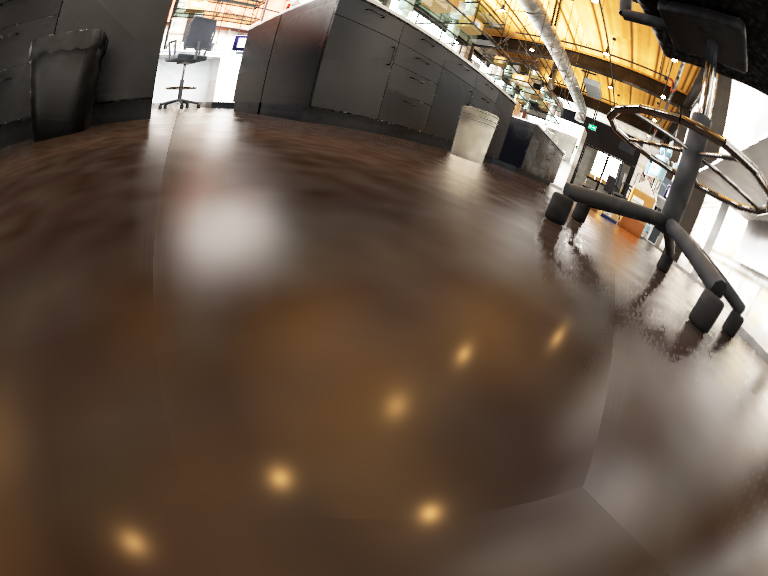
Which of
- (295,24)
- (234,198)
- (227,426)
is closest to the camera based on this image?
(227,426)

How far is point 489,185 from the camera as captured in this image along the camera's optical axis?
710 millimetres

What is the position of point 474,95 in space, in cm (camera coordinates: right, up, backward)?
(89.5, 190.4, -238.8)

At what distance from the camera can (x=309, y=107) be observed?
153.8cm

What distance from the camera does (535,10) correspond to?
3.130m

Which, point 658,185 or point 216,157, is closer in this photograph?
point 216,157

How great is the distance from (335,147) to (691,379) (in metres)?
0.689

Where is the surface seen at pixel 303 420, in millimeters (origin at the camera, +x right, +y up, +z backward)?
(-21, -35, -70)

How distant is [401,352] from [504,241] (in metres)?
0.208

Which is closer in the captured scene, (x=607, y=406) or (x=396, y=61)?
(x=607, y=406)

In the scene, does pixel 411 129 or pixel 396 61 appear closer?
pixel 396 61

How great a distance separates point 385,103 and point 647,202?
9.689ft

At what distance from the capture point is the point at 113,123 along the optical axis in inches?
29.49

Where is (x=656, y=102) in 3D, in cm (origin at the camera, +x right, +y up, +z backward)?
(839.9, 571.7, -492.7)

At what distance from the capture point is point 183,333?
8.1 cm

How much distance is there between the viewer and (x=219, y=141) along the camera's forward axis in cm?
42.5

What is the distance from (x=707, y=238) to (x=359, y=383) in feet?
9.147

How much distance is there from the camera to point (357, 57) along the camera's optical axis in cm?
144.3

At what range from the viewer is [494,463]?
2.75 inches

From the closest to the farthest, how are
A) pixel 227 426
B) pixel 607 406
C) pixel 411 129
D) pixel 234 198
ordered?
pixel 227 426 → pixel 607 406 → pixel 234 198 → pixel 411 129

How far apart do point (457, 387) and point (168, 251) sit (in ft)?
0.464

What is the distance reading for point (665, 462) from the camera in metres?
0.070

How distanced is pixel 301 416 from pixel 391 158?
0.647 m
